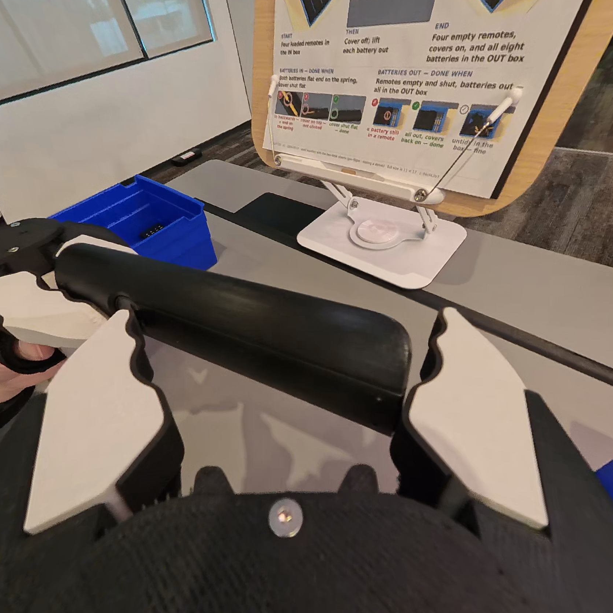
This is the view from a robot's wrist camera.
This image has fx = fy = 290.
- the remote located at (x=262, y=336) depth from viewpoint (millimetres): 98
- the point at (x=305, y=365) distance from the remote located at (x=262, y=336) (millimetres): 17
- the white stand located at (x=379, y=238) to the point at (x=89, y=59) straight line (millimetres): 2956
